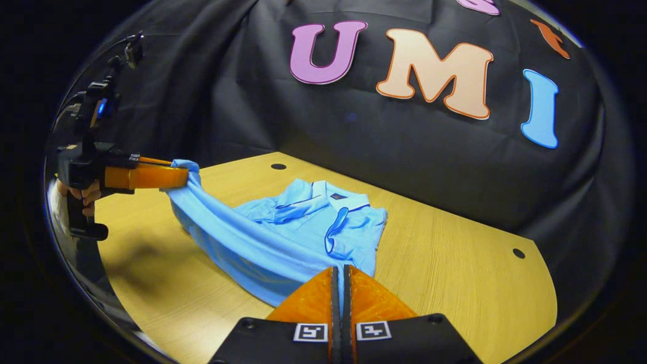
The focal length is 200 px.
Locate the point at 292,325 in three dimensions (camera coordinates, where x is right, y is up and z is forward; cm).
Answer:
(-1.5, -7.0, 6.3)

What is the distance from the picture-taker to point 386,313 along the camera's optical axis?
2.96 inches

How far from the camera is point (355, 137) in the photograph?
2.127 ft

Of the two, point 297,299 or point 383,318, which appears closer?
point 383,318

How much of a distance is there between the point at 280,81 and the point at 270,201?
54.4cm

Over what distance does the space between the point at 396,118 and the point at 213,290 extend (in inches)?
25.81

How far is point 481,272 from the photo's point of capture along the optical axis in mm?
287

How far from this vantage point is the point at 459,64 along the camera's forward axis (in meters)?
0.390

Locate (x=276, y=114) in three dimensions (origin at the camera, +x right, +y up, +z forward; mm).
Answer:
(-197, 310, 753)

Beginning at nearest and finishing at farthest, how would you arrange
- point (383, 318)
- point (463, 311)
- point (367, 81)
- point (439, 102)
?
point (383, 318), point (463, 311), point (439, 102), point (367, 81)

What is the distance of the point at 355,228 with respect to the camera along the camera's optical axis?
1.379 feet

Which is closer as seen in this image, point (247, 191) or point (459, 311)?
point (459, 311)

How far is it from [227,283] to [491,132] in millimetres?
756

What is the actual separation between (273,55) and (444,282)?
0.992 metres

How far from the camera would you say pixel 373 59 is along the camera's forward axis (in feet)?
1.675

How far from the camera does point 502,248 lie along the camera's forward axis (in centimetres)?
36.5

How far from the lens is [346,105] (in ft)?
2.026

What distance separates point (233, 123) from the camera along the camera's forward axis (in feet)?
2.714

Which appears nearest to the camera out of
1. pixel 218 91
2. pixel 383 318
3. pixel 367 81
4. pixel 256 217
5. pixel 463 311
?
pixel 383 318

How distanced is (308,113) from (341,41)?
0.334 m

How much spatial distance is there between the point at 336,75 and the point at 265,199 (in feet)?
1.651

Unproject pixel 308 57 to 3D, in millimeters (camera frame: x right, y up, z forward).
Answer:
(-65, 514, 590)
